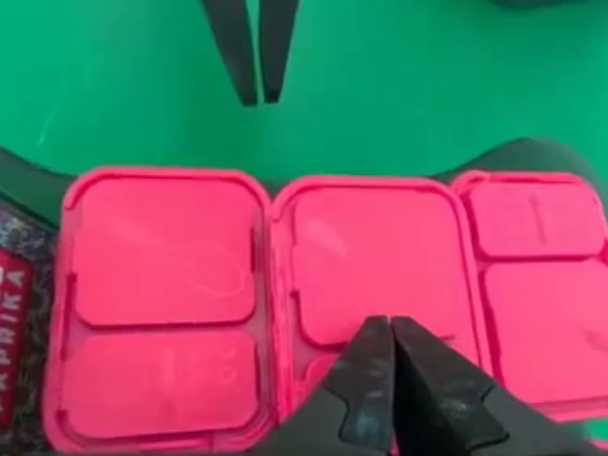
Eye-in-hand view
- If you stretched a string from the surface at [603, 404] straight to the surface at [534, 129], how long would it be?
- ~164 millimetres
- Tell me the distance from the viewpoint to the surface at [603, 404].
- ~112 millimetres
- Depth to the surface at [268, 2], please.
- ~124 millimetres
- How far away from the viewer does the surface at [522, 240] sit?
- ~120 millimetres
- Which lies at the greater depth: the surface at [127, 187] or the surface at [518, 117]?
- the surface at [518, 117]
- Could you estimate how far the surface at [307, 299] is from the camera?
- ~106 millimetres
